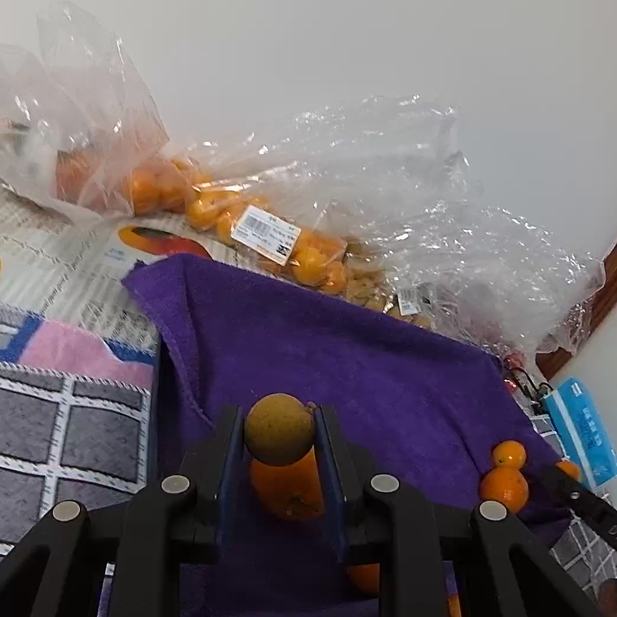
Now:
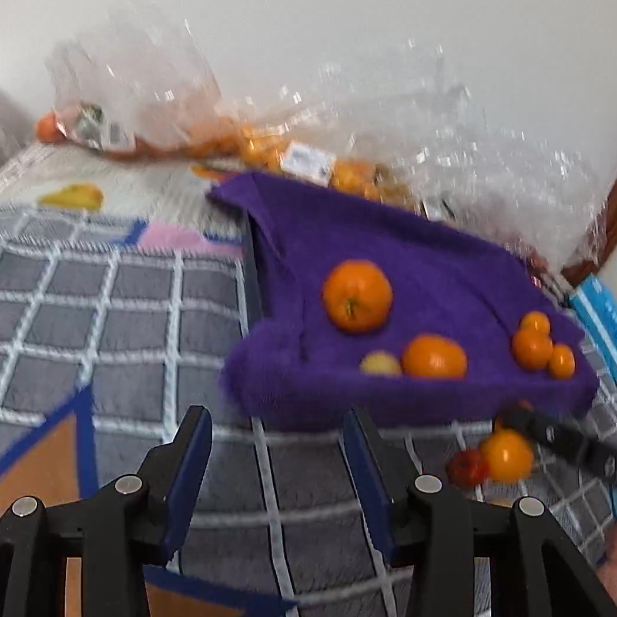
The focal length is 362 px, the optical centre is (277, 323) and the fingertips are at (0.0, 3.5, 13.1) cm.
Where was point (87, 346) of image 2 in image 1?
out of view
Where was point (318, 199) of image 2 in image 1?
[267, 296]
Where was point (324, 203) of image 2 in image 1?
[273, 301]
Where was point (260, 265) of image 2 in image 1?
[169, 409]
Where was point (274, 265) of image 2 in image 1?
[188, 409]
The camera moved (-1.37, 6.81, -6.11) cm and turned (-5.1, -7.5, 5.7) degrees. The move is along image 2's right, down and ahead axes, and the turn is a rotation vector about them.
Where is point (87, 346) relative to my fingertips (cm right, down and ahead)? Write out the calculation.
In image 1: out of view, so can't triangulate
Depth ~ 16.4 cm
Right of the camera ~ -9.5 cm
Down from the camera ~ 1.2 cm
Offset = (right, down, depth) - fingertips = (-9.5, 1.2, 16.4) - (0.0, 3.5, 13.1) = (-9.5, -2.3, 3.3) cm
Between the fingers? no
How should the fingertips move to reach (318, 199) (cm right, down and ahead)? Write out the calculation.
In image 1: (267, 296)
Lens distortion: too large to triangulate
Depth ~ 30.2 cm
Right of the camera ~ 3.6 cm
Down from the camera ~ -10.9 cm
Offset = (right, down, depth) - fingertips = (3.6, -10.9, 30.2) - (0.0, 3.5, 13.1) = (3.6, -14.4, 17.1) cm
Between the fingers? no
